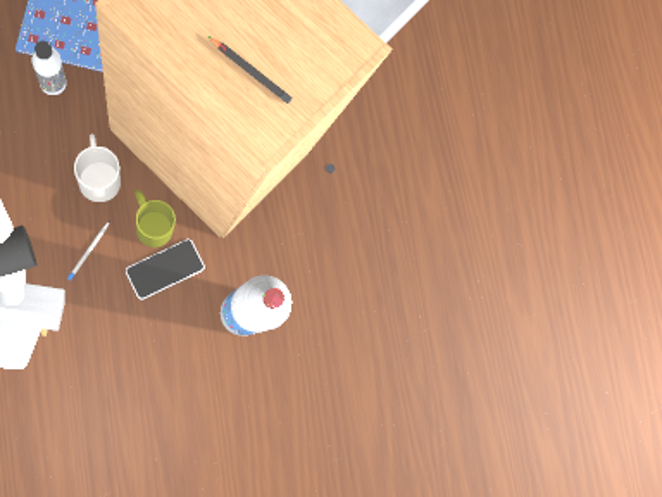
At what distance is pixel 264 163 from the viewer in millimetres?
886

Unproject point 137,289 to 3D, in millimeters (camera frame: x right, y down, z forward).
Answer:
(-370, 76, 1262)

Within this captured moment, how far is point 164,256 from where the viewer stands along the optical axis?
1.287m

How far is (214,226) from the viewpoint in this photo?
129.8 centimetres

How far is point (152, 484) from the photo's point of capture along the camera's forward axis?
122.0cm

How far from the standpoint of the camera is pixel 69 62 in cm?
130.2

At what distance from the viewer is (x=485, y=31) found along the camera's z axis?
1.564m

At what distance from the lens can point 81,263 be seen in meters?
1.241

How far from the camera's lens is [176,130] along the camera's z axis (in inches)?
39.79

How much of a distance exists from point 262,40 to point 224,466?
0.774m

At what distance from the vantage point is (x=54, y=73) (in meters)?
1.199

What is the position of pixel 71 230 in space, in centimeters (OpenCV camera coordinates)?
(-49.9, -3.7, 125.3)

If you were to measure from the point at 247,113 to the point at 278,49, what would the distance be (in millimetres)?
99

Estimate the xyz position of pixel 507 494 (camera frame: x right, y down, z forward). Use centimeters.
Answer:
(32.6, 47.3, 140.6)
